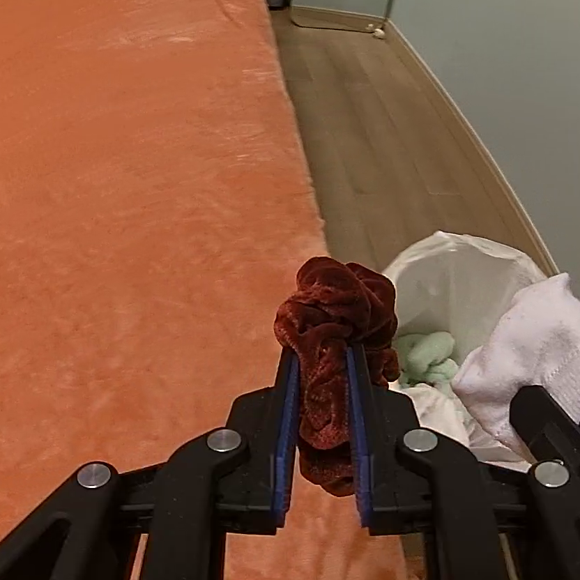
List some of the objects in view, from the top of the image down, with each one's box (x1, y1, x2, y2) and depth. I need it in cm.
white trash bin: [384, 231, 547, 466]; 47.7 cm
light green cloth: [393, 332, 459, 395]; 51.4 cm

